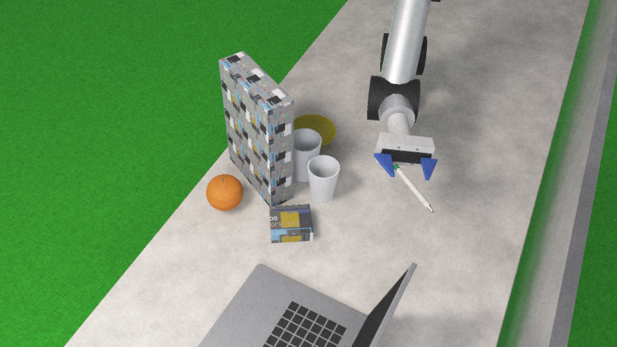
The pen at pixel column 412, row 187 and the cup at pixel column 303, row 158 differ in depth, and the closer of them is the pen.
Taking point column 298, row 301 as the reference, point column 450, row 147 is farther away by 0.298 metres.
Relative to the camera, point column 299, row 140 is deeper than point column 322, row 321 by 0.224 metres.
